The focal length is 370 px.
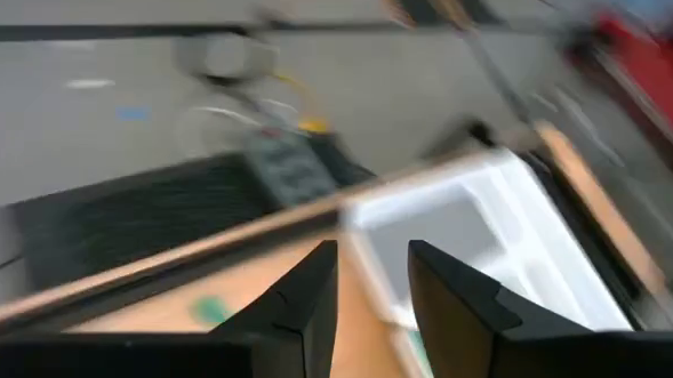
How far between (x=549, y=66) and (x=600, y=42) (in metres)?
0.38

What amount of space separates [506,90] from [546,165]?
198.1 centimetres

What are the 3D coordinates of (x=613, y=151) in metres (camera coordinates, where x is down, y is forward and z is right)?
(-0.241, 2.339, 1.767)

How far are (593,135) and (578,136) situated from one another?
0.427 ft

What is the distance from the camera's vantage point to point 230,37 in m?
1.55

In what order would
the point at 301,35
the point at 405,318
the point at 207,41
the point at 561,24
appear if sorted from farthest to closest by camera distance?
1. the point at 561,24
2. the point at 301,35
3. the point at 207,41
4. the point at 405,318

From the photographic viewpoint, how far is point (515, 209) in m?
0.48

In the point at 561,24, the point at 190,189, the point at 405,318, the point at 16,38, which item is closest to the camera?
the point at 405,318

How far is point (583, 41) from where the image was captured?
277.1cm

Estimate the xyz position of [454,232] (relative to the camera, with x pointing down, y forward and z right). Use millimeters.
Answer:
(53, 450, 143)

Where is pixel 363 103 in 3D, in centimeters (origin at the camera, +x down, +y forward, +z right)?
(-40.4, 175.2, 13.0)

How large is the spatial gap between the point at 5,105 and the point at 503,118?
226.7 centimetres

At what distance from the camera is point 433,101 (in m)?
1.98

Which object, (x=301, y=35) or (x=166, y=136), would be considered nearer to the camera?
(x=166, y=136)

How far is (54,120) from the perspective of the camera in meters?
1.15

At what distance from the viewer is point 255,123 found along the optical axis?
1455 mm

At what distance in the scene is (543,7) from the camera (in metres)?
3.19

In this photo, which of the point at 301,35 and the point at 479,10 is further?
the point at 479,10

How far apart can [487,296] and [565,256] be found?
503 millimetres

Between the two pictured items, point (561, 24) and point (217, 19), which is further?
point (561, 24)

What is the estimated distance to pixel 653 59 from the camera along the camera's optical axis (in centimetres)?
183.6

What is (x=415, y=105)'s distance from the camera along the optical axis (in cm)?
190.0

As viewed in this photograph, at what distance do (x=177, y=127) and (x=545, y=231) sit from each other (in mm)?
1208
